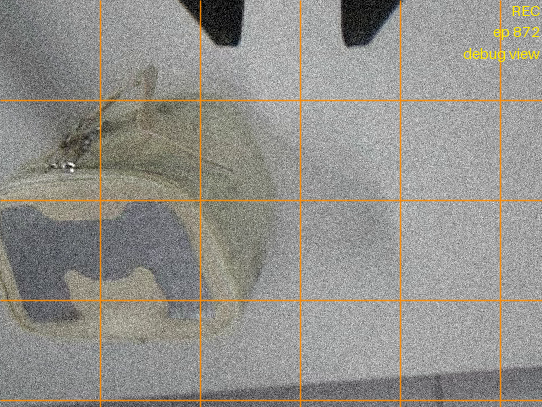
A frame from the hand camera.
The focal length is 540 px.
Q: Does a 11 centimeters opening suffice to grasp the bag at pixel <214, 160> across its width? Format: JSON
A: {"answer": false}
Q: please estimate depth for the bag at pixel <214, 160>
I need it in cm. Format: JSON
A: {"answer_cm": 40.5}
